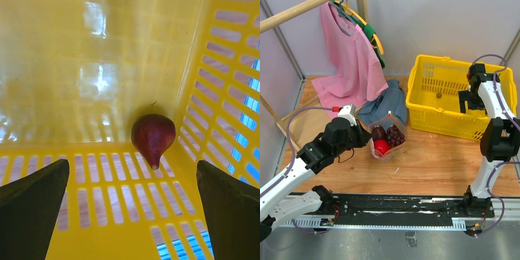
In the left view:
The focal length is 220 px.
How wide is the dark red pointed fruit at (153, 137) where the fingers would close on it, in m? around 0.048 metres
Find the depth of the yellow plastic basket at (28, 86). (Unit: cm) around 21.3 centimetres
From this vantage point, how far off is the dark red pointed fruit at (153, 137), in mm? around 239 millimetres
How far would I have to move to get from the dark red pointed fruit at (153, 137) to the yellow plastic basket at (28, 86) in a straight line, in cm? around 13.3 centimetres
